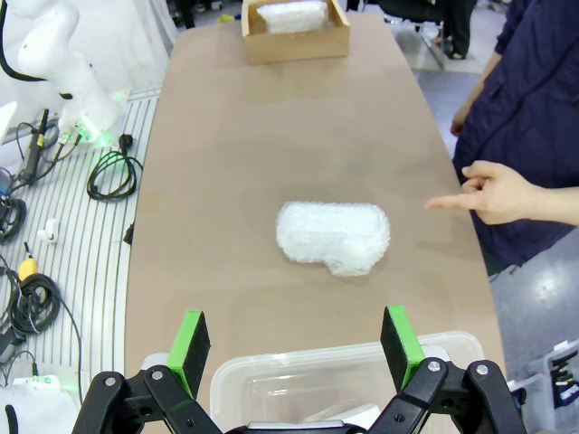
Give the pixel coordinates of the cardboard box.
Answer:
(294, 43)

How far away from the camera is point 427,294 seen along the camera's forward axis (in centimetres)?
47.1

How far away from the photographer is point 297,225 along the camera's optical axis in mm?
445

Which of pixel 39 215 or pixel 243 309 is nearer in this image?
pixel 243 309

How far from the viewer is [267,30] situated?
780 millimetres

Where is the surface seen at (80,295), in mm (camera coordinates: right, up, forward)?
(-478, -163, 633)

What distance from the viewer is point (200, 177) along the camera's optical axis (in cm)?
58.5

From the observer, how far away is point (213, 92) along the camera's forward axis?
685 mm

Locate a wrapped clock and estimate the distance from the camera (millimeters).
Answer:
(331,237), 437 millimeters

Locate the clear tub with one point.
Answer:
(271, 380)

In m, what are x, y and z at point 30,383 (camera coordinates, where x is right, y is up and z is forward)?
(-0.511, -0.315, 0.444)

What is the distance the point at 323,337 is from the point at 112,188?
24.94 inches

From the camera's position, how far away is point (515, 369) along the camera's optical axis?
1.152m

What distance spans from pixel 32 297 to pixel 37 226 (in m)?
0.226

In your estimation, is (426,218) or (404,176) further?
(404,176)

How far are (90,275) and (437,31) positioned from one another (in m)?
2.872

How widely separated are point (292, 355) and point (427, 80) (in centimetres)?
214.1

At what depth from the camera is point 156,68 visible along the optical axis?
5.915 feet

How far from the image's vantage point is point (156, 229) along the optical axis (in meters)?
0.544

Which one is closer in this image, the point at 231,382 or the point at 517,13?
the point at 231,382
